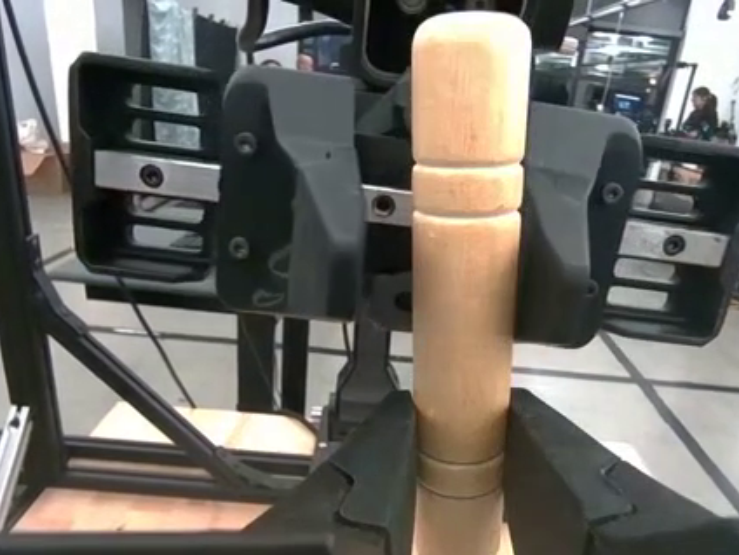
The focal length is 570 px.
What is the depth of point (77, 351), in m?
0.58
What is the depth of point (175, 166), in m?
0.15
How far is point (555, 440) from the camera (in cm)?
8.1
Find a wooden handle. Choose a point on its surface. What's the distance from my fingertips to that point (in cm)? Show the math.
Where the fingertips would meet: pixel (456, 413), depth ≈ 10.9 cm
Wooden handle: pixel (469, 84), depth ≈ 7.6 cm
Ahead = object depth - fingertip depth = 7.6 - 10.9 = -3.3 cm
Right of the fingertips ≈ -0.1 cm
Down from the fingertips ≈ -5.0 cm
Straight-line distance = √(ahead² + right² + down²) = √((-3.3)² + (-0.1)² + (-5.0)²) = 6.0 cm
